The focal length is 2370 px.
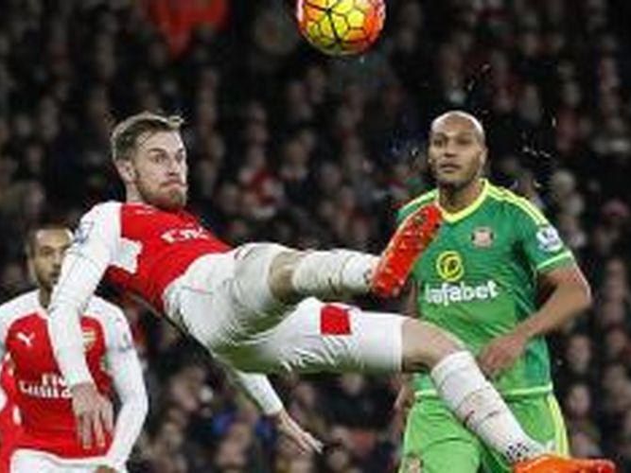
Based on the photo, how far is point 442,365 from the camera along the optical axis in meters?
8.80

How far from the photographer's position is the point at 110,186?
16308mm

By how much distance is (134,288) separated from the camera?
32.4ft

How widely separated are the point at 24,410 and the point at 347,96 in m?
7.39

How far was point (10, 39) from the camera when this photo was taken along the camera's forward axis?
17337 mm

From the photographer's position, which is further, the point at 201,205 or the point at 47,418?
the point at 201,205

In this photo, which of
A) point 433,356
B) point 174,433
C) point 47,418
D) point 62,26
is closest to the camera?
point 433,356

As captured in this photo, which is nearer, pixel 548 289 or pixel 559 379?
pixel 548 289

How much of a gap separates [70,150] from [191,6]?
2.41 metres

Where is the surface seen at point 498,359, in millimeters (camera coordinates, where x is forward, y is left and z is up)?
(9440, -727, -488)

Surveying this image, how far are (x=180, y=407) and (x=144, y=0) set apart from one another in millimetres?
4337

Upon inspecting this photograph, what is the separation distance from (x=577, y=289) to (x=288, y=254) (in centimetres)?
152

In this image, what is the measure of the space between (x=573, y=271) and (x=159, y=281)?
179cm

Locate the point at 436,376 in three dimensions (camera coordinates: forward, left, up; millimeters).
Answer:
(8814, -450, -522)

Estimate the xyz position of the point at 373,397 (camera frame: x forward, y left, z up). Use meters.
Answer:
(16.19, -0.39, -1.10)

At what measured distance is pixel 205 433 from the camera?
15.3m

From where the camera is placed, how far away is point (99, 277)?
962cm

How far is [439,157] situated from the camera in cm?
1032

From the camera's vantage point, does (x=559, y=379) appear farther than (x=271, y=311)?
Yes

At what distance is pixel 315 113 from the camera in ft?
60.4

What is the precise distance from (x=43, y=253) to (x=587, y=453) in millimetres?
5374

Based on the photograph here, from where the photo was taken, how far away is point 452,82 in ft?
61.0

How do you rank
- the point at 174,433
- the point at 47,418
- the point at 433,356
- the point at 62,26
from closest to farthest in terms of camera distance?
the point at 433,356 < the point at 47,418 < the point at 174,433 < the point at 62,26
